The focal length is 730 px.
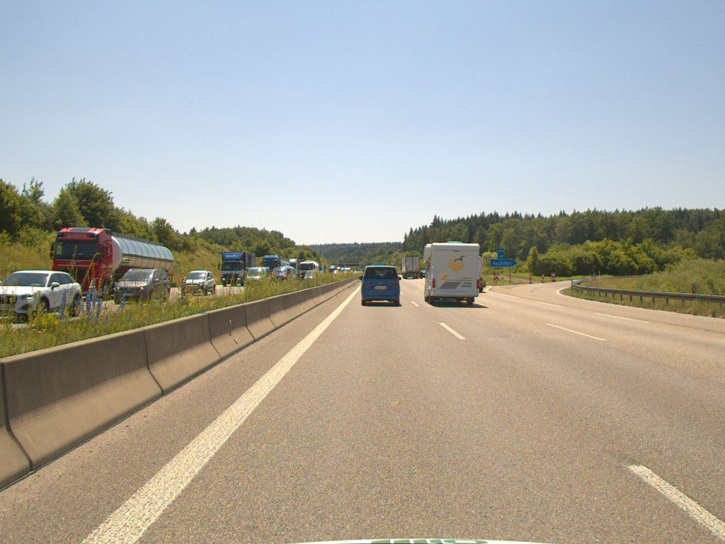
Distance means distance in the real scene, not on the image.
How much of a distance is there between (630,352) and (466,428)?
8.32 m

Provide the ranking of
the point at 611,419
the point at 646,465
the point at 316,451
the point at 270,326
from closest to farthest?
the point at 646,465
the point at 316,451
the point at 611,419
the point at 270,326

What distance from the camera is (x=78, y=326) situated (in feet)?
31.6

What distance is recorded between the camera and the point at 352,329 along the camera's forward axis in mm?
20059

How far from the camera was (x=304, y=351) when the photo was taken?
1439 centimetres

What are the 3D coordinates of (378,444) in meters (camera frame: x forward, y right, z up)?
(6.71, 0.15, -1.51)

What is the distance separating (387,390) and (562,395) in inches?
89.1

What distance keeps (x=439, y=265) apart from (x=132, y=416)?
27334mm

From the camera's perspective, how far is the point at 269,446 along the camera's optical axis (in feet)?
21.6

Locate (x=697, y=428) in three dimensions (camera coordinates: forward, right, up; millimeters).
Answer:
(7334, 3408, -1519)

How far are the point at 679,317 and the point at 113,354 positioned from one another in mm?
24655

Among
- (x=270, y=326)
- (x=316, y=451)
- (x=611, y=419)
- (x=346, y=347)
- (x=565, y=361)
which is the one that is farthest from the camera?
(x=270, y=326)

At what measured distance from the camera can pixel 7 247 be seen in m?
59.7

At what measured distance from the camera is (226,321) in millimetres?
13973

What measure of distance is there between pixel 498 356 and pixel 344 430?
6.99 metres

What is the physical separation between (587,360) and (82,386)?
9086mm

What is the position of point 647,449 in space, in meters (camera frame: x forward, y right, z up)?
(6.33, 2.50, -1.49)

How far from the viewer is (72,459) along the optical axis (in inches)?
238

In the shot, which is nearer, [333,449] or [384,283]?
[333,449]

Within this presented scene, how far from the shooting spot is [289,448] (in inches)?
256

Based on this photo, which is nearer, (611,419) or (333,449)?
(333,449)

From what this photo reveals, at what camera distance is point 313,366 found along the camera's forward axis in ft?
40.0

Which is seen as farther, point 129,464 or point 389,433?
point 389,433
